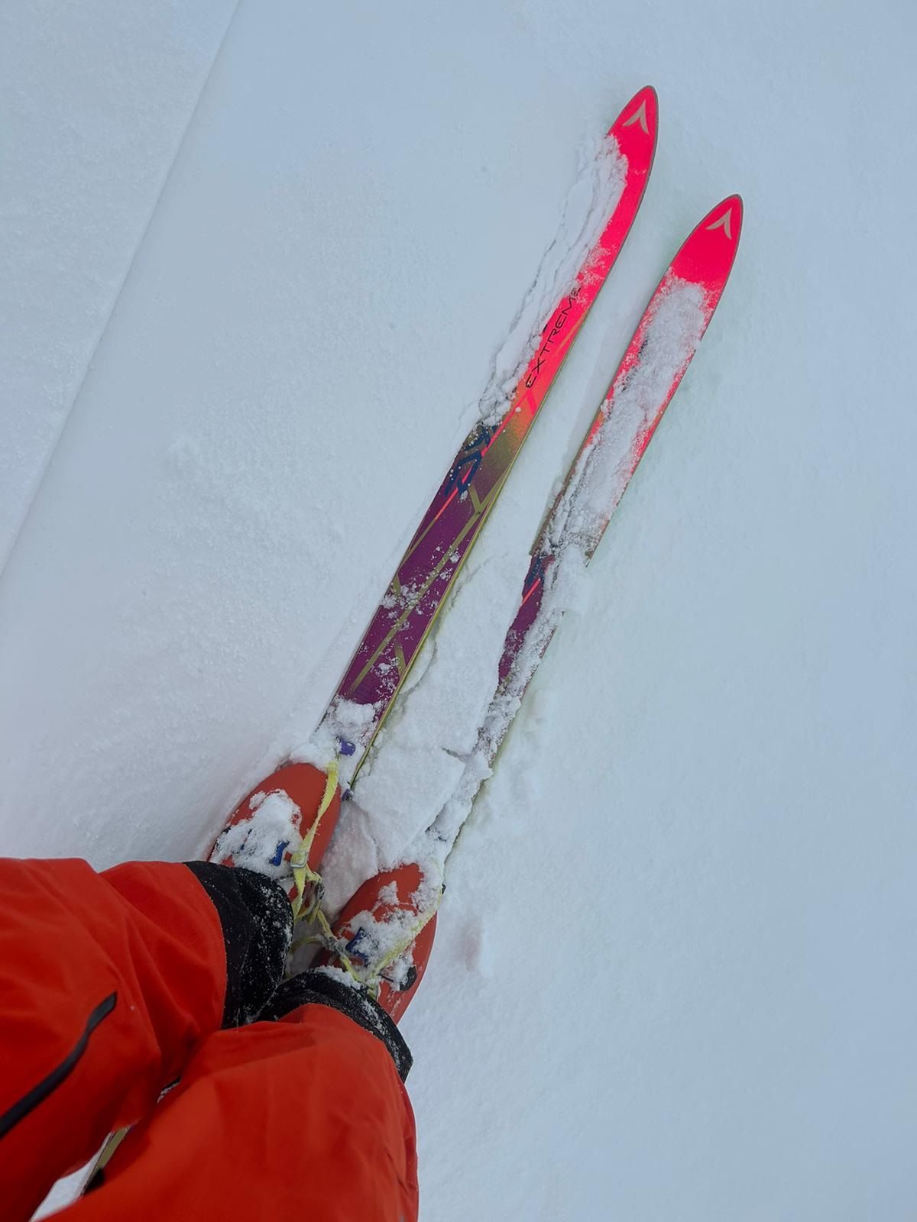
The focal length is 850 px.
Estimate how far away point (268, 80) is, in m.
0.957
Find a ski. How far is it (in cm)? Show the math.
Position in the image: (476, 473)
Opposite edges: (339, 767), (657, 101)
Span in pixels = √((657 - 339)² + (767 - 101)²) = 738 px
Actual span ≈ 85.3 cm
Depth = focal length × actual span / span in pixels = 850 × 85.3 / 738 = 98.2 cm
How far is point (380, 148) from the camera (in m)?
0.979
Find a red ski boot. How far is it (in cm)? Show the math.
Position in the image: (387, 936)
Opposite edges: (371, 995), (411, 863)
Span in pixels = √((411 - 371)² + (995 - 863)²) = 138 px
Actual span ≈ 15.1 cm
Depth = focal length × actual span / span in pixels = 850 × 15.1 / 138 = 93.0 cm
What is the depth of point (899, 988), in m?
1.102
